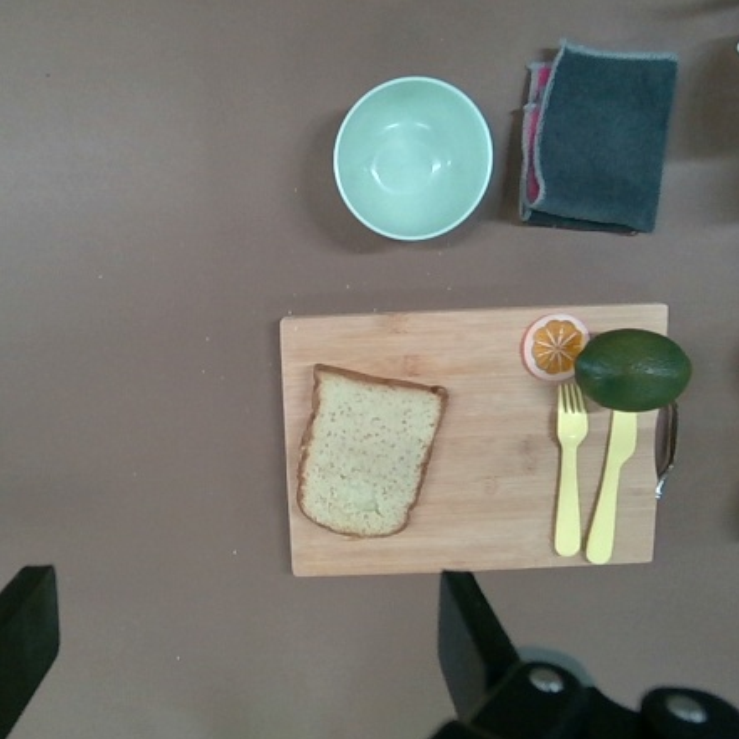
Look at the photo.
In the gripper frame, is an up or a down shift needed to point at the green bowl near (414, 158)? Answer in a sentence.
To aim directly at the green bowl near (414, 158), the end effector must shift, in its own frame, up.
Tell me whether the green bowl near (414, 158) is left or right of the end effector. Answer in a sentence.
With the gripper as reference, the green bowl near (414, 158) sits to the right.
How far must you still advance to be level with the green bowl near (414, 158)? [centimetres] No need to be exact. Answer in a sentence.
The axial distance from the jaws to the green bowl near (414, 158) is 38 centimetres.
